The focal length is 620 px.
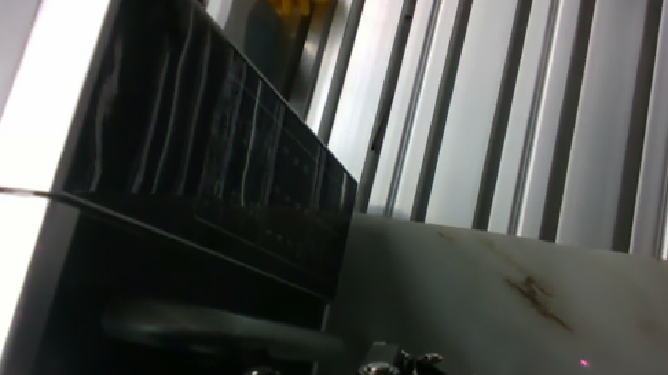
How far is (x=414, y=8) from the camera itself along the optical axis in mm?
461

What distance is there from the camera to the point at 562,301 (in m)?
0.36

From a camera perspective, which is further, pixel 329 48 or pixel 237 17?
pixel 329 48

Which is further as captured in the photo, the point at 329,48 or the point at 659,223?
the point at 329,48

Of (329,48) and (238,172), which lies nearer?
(238,172)

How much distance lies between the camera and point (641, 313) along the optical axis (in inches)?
13.76

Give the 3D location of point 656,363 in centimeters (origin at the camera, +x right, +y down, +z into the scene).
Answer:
(17.5, 9.5, 34.1)

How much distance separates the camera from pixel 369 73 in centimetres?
45.3

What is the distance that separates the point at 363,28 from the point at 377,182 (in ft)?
0.40

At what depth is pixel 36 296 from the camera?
158 mm

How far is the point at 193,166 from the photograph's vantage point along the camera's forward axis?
0.22 metres

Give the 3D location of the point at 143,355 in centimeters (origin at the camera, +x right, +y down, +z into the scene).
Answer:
(-6.2, 5.4, 20.1)

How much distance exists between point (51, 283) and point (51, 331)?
0.01 metres

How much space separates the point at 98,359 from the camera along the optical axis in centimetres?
18.2

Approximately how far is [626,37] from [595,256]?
0.14 metres

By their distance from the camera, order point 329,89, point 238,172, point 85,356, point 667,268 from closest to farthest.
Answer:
point 85,356
point 238,172
point 667,268
point 329,89

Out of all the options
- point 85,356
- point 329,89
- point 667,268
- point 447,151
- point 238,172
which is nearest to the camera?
point 85,356

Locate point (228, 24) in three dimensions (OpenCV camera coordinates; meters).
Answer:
(-0.072, -0.111, 0.422)

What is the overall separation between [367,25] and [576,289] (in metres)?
0.24

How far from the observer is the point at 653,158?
375 mm

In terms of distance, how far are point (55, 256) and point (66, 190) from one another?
1.7 cm

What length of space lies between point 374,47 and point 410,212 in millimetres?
130

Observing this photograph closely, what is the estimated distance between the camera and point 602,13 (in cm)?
41.1
